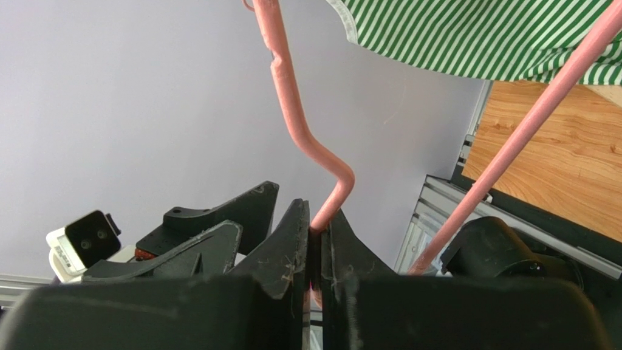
(1) Determine the distance from point <420, 190> to point <45, 192>. I need it in mm. Answer in JSON.
Solution: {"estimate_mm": 599}
(2) Depth estimate for point <554, 254>, please. I need it in mm. Answer in JSON.
Solution: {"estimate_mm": 435}
(3) How far off is point <352, 20> from whoever took this picture, in mm? Answer in JSON.
Solution: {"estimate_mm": 447}
(4) Point <173, 117> closer than 200 mm to the lens? Answer in JSON.
Solution: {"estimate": false}
(5) Depth estimate for point <45, 192>, please. I need it in mm. Answer in JSON.
Solution: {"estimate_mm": 561}
(6) Which is the more distant of point <328, 13> and point <492, 228>? Answer in JSON.
Solution: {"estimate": "point <328, 13>"}
(7) Is point <420, 190> less than 330 mm out from the lens? Answer in JSON.
Solution: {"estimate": false}
